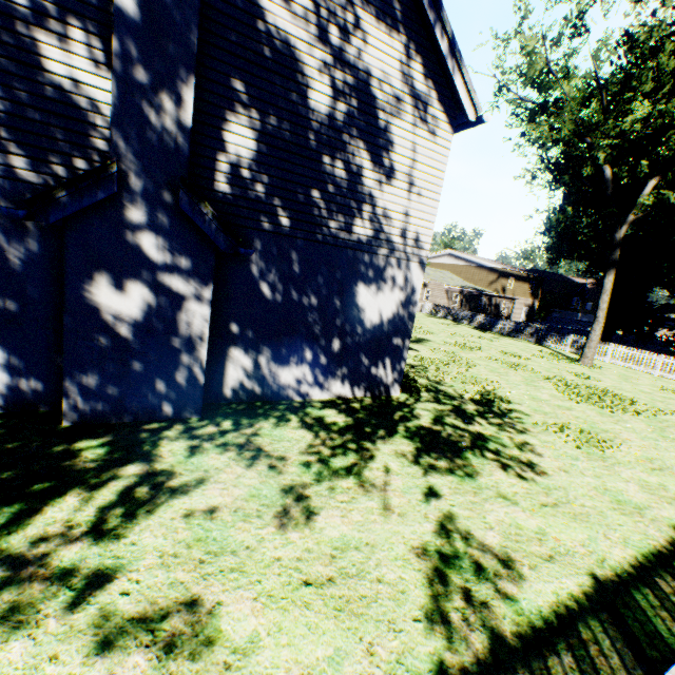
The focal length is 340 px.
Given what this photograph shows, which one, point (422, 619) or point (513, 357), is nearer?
point (422, 619)

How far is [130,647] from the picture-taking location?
256 centimetres

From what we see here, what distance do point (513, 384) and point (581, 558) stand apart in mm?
8862

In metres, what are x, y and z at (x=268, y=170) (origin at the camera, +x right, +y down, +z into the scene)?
(-1.28, -3.10, 6.26)

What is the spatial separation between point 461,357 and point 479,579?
42.9ft

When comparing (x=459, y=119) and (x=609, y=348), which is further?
(x=609, y=348)

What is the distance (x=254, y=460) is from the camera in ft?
17.0

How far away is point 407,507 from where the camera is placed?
4660mm

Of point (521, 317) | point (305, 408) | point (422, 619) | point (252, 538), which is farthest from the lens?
point (521, 317)

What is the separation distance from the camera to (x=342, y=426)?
22.2ft

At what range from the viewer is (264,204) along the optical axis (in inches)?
251

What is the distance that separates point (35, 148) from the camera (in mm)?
4777

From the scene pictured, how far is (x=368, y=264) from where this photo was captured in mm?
7742

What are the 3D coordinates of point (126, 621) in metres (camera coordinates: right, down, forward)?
(-1.71, 2.29, 2.72)

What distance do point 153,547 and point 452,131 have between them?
9.46 m

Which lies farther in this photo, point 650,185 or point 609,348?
point 609,348

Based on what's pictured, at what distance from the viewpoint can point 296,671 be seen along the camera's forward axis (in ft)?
8.47

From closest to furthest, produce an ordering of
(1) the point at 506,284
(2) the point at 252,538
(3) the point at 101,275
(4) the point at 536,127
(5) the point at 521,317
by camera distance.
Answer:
(2) the point at 252,538, (3) the point at 101,275, (4) the point at 536,127, (1) the point at 506,284, (5) the point at 521,317

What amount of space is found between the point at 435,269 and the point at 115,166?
172 feet

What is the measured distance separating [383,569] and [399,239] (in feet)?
21.4

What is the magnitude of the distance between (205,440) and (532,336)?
27.1 m

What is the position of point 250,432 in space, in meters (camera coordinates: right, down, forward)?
(-1.53, 1.68, 5.95)

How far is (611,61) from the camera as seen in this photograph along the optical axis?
23766 millimetres
